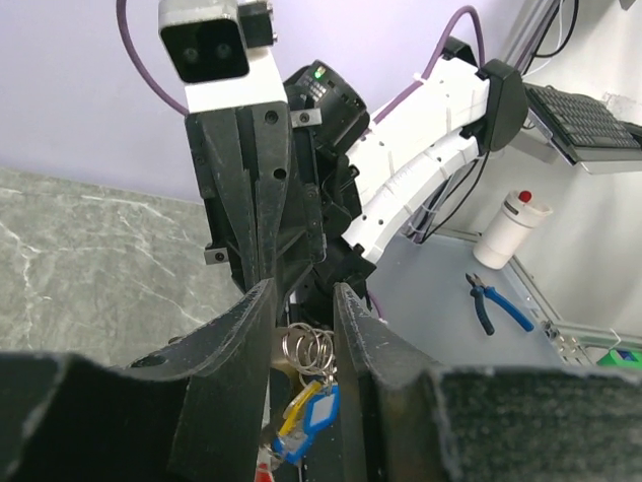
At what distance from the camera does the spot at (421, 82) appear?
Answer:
40.9cm
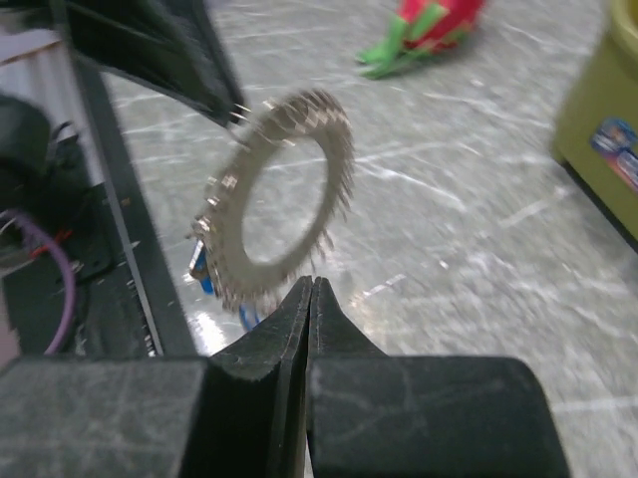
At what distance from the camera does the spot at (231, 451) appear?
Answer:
4.3cm
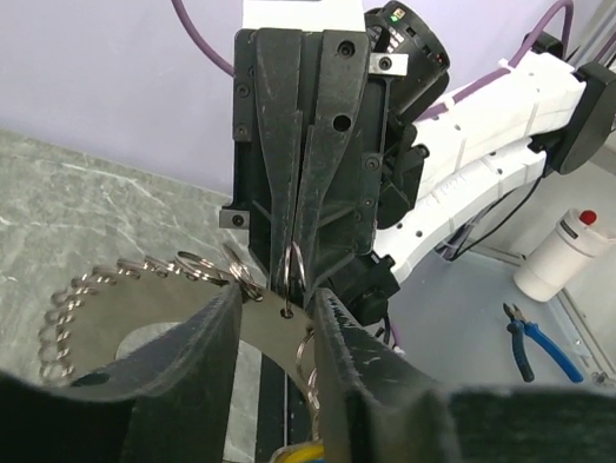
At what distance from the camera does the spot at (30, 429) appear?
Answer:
3.6cm
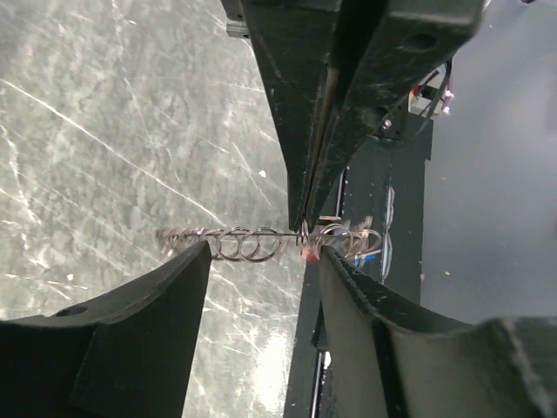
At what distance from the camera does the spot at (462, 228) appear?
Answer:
46.8cm
